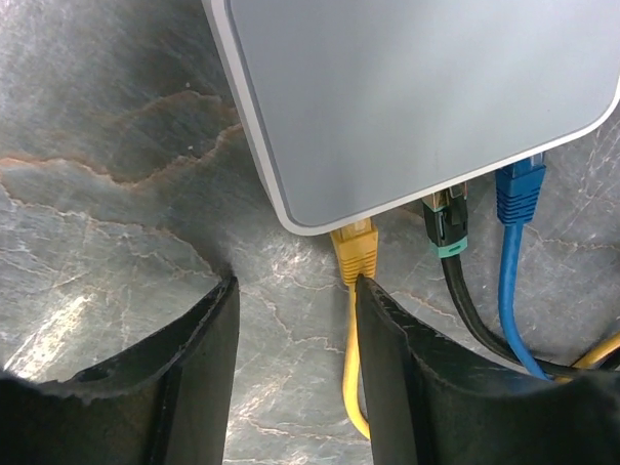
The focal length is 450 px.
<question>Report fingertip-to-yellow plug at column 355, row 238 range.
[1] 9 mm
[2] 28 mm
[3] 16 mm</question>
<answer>2</answer>
